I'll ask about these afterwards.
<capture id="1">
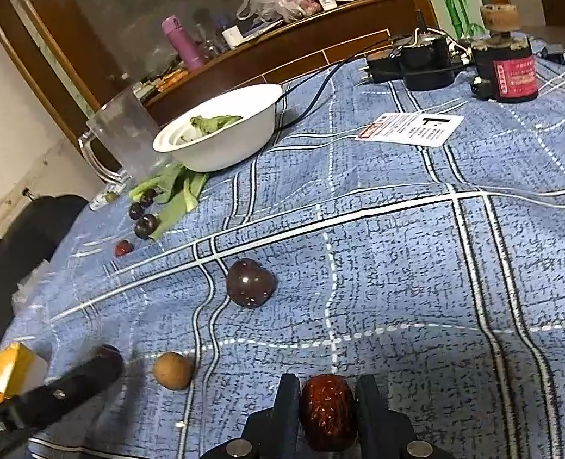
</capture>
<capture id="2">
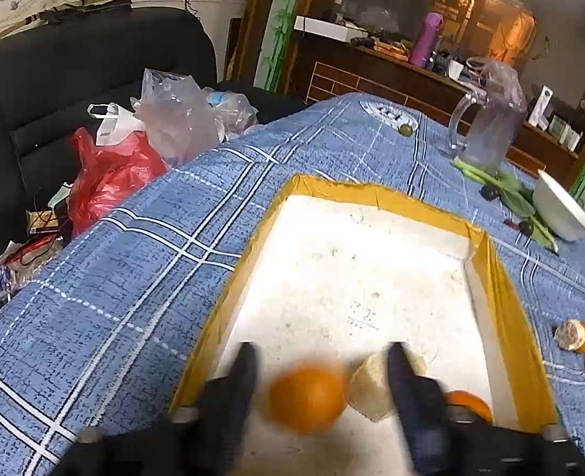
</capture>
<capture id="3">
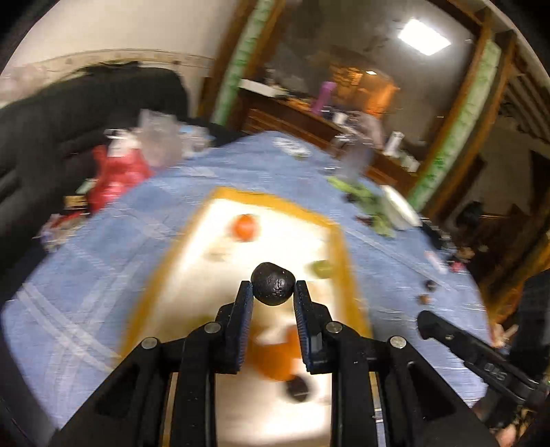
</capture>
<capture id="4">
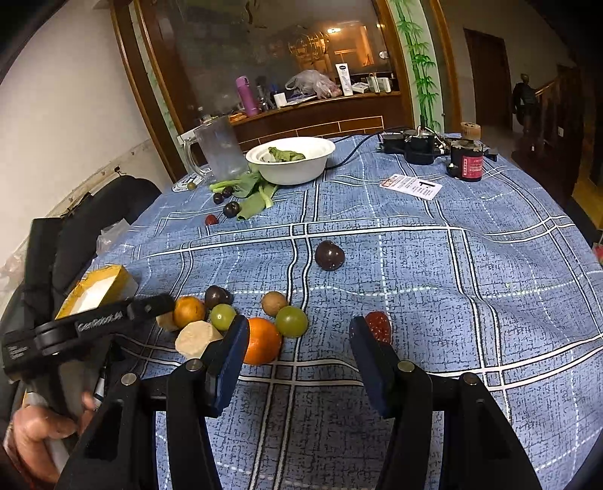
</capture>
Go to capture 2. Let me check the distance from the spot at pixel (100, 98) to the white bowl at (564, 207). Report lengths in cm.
About 107.1 cm
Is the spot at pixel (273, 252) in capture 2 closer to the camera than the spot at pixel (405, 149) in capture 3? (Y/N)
Y
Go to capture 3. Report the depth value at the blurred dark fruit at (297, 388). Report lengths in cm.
About 14.1 cm
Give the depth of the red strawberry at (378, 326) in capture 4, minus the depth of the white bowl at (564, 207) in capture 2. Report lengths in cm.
-23.1 cm
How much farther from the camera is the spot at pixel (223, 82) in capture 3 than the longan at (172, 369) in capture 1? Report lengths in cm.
105.2 cm
